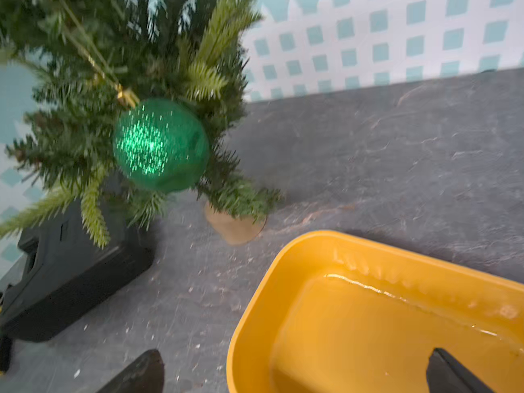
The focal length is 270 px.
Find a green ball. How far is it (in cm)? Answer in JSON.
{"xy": [161, 145], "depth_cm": 16.8}
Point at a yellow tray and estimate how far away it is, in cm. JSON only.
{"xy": [377, 317], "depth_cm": 27.4}
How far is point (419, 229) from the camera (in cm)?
32.1
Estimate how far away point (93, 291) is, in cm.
38.7
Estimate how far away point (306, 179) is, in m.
0.43
